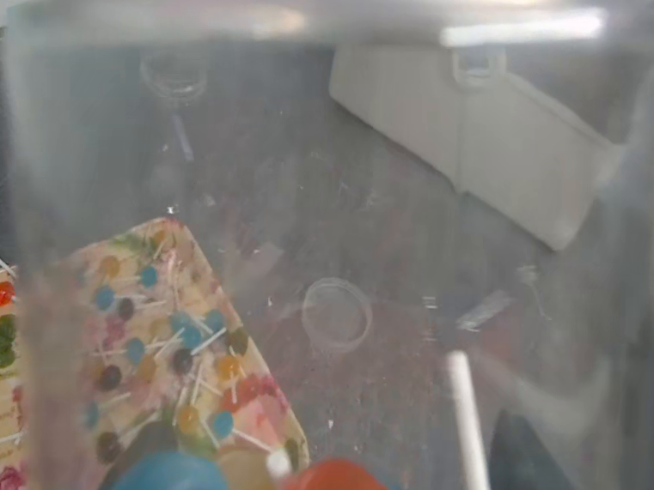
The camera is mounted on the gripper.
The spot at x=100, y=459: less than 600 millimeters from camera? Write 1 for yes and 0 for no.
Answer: 1
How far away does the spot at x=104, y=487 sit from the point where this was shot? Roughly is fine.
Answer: Approximately 95 millimeters.
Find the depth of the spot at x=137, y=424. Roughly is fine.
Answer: 264 millimeters from the camera.
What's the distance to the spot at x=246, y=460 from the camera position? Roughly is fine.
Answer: That's 105 millimeters.
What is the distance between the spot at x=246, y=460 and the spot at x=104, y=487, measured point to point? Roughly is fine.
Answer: They're about 22 millimeters apart.
